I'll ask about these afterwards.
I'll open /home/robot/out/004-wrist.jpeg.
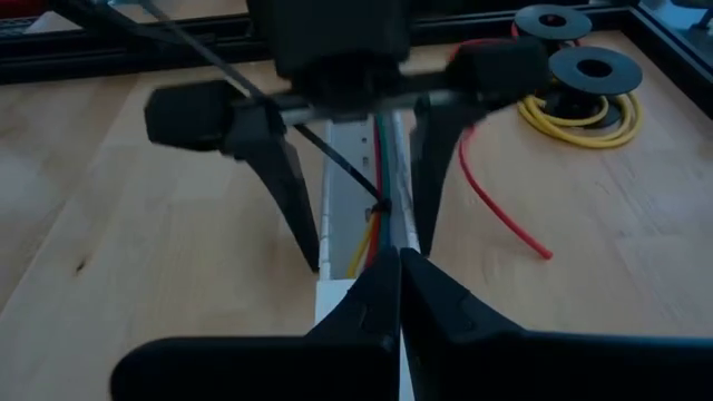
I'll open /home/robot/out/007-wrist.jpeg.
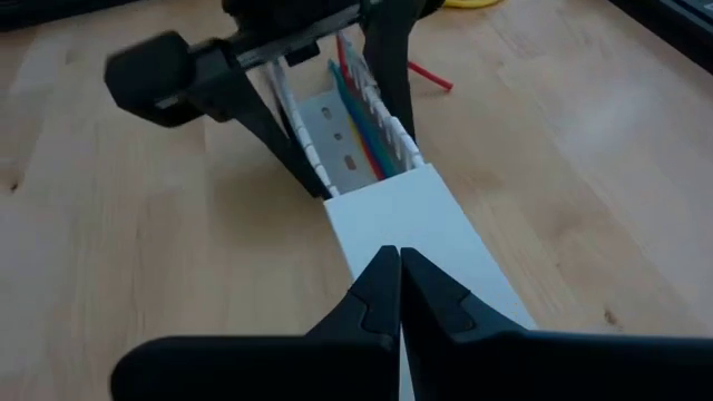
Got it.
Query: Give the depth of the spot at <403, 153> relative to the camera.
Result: 18.2 cm
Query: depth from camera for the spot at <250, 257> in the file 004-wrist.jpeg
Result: 24.6 cm
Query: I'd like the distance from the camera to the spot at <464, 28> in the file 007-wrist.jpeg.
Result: 31.0 cm
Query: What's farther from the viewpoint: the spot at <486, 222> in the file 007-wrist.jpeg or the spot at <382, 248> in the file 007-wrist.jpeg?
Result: the spot at <486, 222> in the file 007-wrist.jpeg
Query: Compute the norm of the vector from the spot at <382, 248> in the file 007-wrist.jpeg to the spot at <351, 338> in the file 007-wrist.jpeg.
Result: 4.6 cm
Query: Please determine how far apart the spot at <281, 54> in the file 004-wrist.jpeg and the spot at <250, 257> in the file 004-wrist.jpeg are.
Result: 15.2 cm
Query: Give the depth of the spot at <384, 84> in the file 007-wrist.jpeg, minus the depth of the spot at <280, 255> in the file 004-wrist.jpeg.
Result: -4.9 cm
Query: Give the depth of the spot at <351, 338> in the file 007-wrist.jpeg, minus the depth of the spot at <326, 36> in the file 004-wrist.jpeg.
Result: -7.3 cm
